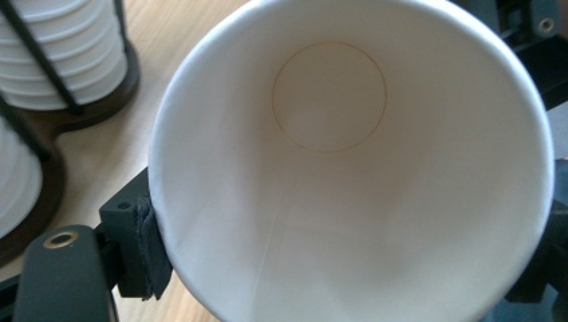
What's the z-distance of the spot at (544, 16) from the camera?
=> 0.113 meters
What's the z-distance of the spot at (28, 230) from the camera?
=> 0.162 meters
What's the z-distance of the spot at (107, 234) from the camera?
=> 0.059 meters
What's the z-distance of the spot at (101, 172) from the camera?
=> 0.196 meters
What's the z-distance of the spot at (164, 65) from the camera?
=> 0.248 meters
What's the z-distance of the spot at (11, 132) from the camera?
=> 0.148 meters
